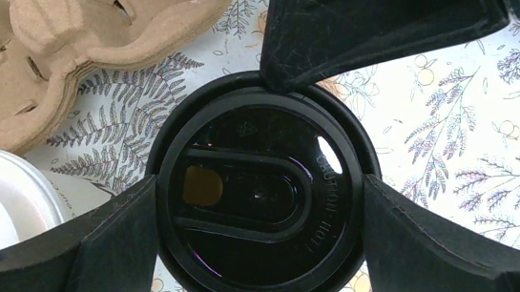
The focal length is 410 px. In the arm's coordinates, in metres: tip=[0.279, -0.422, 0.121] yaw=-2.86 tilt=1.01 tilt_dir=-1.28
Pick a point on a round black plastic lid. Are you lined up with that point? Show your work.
Round black plastic lid: at (263, 157)
Spot straight below the gripper: (264, 178)
Offset right in the picture ≈ 0.001 m
Offset up in the picture ≈ 0.006 m
Picture right, in the arm's axes = (cos(yaw), sin(yaw)) = (cos(-2.86), sin(-2.86)) = (-0.961, -0.278)
Picture up, in the arm's axes = (-sin(yaw), cos(yaw)) = (0.278, -0.961)
Move = offset right * picture right + offset up * picture up = 0.001 * (-0.961, -0.278) + 0.006 * (0.278, -0.961) = (0.001, -0.006) m
Goal = tip + move = (0.279, -0.422) + (0.001, -0.006) = (0.280, -0.428) m
Length of the move = sqrt(0.001^2 + (-0.006)^2) = 0.006 m
Lined up (within 0.02 m)? 0.006 < 0.02, so yes
